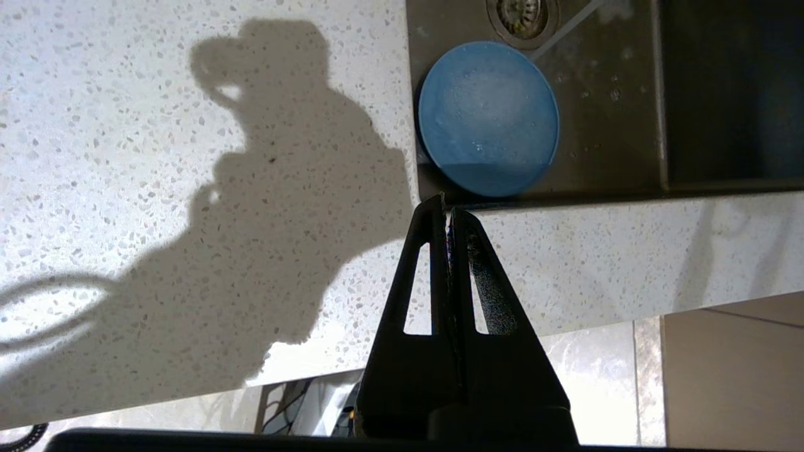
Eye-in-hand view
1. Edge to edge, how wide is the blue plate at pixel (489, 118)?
7.9in
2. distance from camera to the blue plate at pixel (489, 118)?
20.8in
